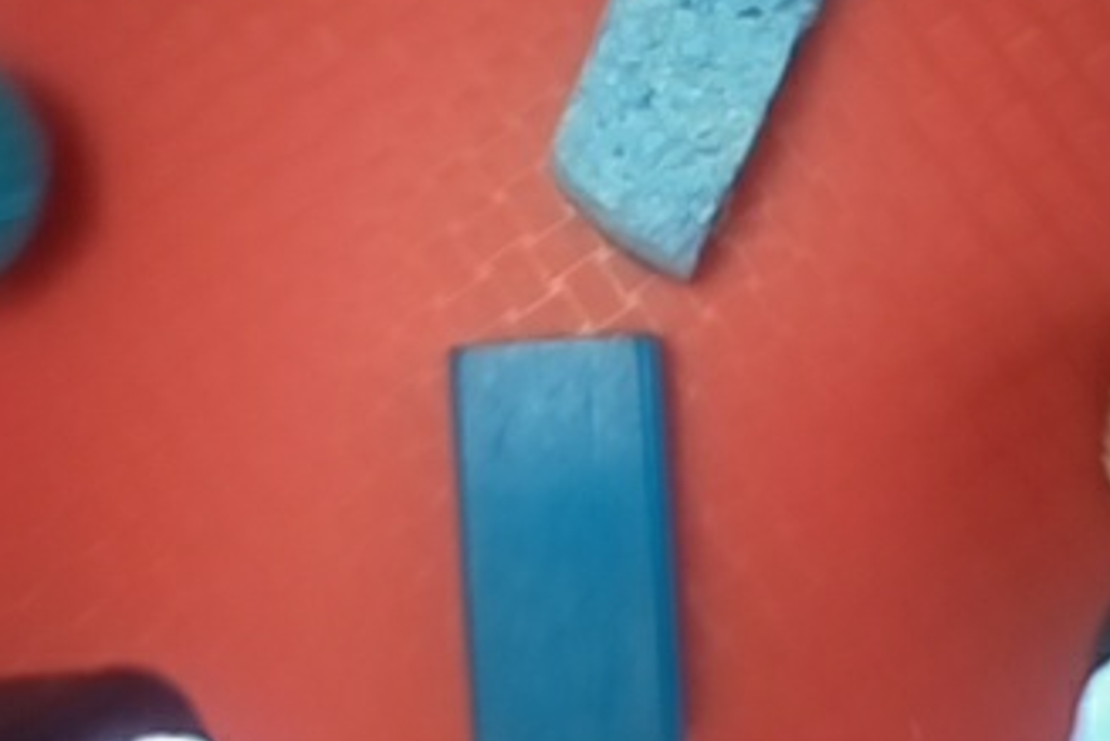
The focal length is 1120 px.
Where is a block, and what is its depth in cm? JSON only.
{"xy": [570, 556], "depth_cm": 16.0}
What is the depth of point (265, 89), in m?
0.180
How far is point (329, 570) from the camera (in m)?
0.176
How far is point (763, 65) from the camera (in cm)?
14.9
